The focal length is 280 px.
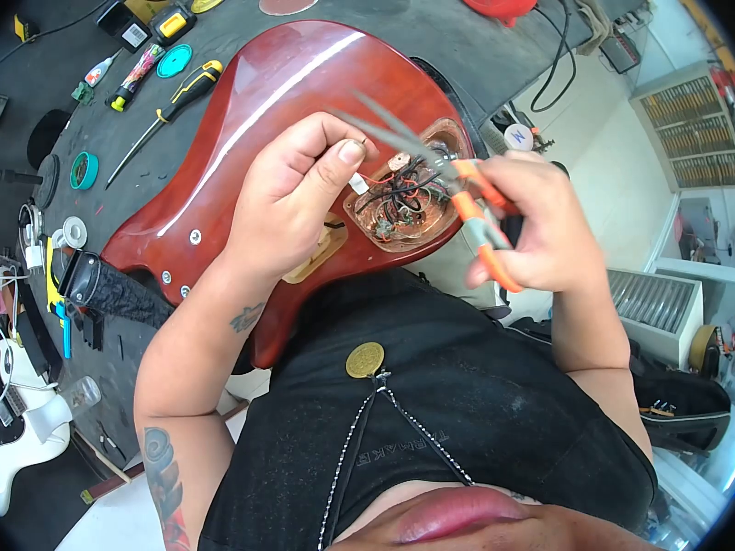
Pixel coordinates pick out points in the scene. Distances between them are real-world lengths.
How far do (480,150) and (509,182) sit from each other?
0.142m

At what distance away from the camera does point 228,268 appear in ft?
0.618

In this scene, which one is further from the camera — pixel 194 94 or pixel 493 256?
pixel 194 94

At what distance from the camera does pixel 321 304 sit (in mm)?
379

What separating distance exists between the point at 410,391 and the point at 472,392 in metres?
0.055

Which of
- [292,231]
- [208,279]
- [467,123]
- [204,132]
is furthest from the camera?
[467,123]

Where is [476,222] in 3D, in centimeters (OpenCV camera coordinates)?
(7.3, -3.6, 17.6)

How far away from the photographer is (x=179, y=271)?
25.9cm

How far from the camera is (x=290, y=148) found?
0.157 meters

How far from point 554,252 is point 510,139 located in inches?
40.16

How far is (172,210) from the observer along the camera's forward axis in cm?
24.8

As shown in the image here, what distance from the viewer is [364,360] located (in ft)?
0.930

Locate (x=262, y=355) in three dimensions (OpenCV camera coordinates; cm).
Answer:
(-11.5, 8.8, 28.6)

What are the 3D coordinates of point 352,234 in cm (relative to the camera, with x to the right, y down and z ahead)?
(-1.4, -3.8, 26.3)

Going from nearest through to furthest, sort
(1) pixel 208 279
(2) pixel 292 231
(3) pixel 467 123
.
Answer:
(2) pixel 292 231, (1) pixel 208 279, (3) pixel 467 123

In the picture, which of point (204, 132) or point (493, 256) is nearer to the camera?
point (493, 256)

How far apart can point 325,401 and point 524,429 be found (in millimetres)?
174

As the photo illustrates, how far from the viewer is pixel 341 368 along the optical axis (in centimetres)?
29.0

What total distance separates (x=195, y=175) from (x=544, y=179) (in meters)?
0.322

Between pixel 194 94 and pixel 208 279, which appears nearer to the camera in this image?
pixel 208 279

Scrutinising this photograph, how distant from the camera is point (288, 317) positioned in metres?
0.277

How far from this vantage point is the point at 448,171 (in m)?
0.181

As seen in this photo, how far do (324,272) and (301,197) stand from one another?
0.111 meters
